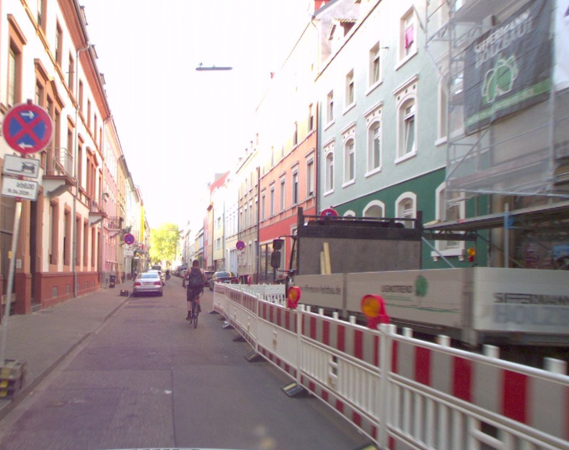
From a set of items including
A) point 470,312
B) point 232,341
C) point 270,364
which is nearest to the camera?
point 470,312

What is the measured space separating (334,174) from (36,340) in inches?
676

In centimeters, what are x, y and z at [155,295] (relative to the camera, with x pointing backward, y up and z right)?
(-2661, -400, -750)

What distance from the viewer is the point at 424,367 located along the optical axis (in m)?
3.64

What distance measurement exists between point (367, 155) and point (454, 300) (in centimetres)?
1591

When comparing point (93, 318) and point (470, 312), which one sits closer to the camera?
point (470, 312)

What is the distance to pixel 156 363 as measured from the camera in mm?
7221

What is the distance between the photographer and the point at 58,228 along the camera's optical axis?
1705 centimetres

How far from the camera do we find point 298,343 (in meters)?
6.12

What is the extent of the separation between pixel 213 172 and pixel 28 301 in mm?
68503

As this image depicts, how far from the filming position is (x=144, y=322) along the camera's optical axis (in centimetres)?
1282

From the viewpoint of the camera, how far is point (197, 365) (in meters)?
7.28

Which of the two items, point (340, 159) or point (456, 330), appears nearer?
point (456, 330)

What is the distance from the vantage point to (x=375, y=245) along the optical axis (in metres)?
10.3

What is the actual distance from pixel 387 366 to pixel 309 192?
23656 mm

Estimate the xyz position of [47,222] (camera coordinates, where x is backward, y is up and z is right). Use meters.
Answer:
(-15.15, 0.16, -8.16)

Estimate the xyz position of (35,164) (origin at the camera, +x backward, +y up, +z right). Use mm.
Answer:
(-5078, 726, -2870)

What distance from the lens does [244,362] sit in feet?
25.0

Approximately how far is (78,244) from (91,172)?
494 centimetres

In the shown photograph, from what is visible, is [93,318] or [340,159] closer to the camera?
[93,318]

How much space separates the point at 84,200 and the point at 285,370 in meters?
19.7

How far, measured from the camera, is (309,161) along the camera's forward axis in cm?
2722

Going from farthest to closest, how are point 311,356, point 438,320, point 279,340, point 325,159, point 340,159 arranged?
1. point 325,159
2. point 340,159
3. point 279,340
4. point 311,356
5. point 438,320
